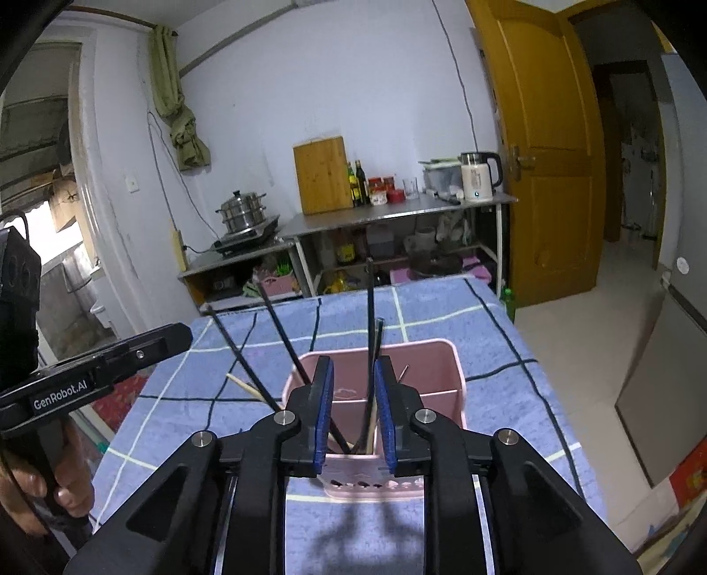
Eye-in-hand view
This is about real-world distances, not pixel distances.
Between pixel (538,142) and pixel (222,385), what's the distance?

Around 1.67m, point to point.

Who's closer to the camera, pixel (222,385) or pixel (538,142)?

I'd say pixel (222,385).

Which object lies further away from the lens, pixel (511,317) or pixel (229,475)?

I think pixel (511,317).

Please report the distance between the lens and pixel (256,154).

1.47m from the camera.

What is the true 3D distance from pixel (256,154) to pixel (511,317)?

Close to 1.82m.

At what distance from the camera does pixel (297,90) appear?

Looks like 1.27m.

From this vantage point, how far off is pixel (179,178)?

1.35m or so.

